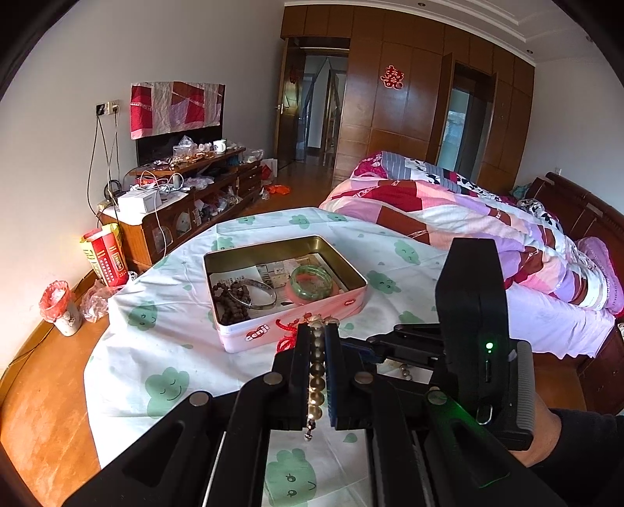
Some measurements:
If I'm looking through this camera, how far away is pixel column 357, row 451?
17.1 cm

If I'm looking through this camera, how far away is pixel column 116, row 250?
97.5 cm

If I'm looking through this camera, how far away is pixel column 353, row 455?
16.7 cm

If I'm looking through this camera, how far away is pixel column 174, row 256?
37.4 cm

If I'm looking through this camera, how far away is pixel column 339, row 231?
50.9 cm

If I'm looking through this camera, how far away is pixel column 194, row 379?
20.8 cm

